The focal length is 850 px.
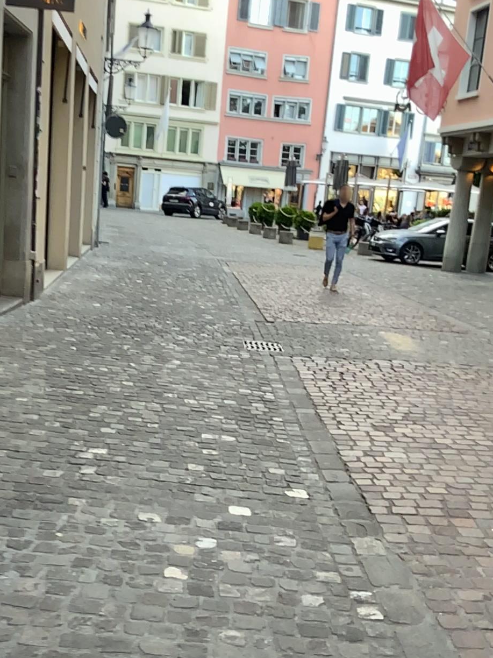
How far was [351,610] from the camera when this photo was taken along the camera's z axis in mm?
2854

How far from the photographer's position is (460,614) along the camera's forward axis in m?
2.90

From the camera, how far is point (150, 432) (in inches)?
183

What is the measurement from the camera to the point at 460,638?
2735 mm

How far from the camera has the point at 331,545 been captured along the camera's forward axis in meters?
3.39

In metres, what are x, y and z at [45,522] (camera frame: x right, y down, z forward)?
(-0.79, 0.76, 3.29)

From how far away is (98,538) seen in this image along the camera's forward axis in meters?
3.20

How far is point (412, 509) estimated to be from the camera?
3.86m

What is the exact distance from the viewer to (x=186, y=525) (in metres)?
3.42

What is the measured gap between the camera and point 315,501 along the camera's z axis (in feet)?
12.7
